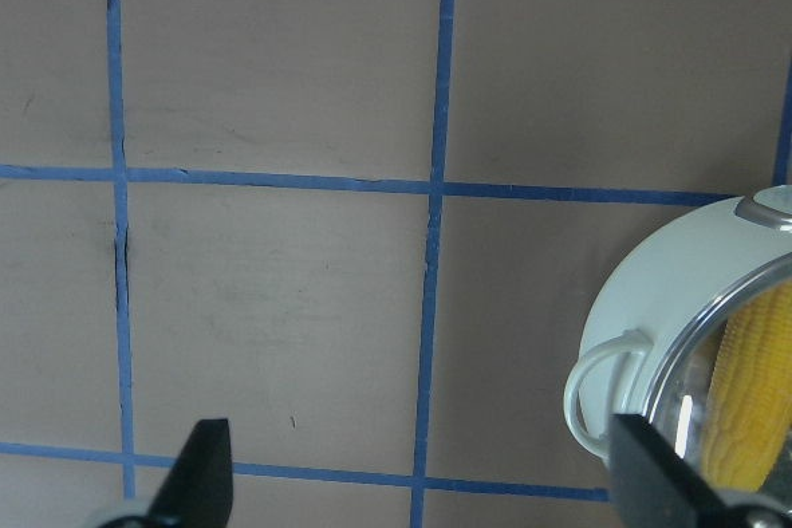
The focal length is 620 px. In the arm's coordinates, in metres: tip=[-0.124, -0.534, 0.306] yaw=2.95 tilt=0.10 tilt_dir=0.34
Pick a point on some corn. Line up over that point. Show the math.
Corn: at (748, 408)
Going straight down, the gripper lands at: (418, 222)
Gap right in the image: about 0.197 m
Gap up in the image: about -0.097 m
Image right, in the arm's axes = (cos(yaw), sin(yaw)) = (cos(2.95), sin(2.95)) = (-0.982, 0.190)
Image up, in the arm's axes = (-sin(yaw), cos(yaw)) = (-0.190, -0.982)
Move = gap right * image right + gap up * image up = 0.197 * (-0.982, 0.190) + (-0.097) * (-0.190, -0.982) = (-0.175, 0.133) m
Target = tip + move = (-0.124, -0.534) + (-0.175, 0.133) = (-0.299, -0.401) m
Length of the move = sqrt((-0.175)^2 + 0.133^2) = 0.220 m
Lined up already (within 0.02 m)? 0.220 >= 0.02, so no
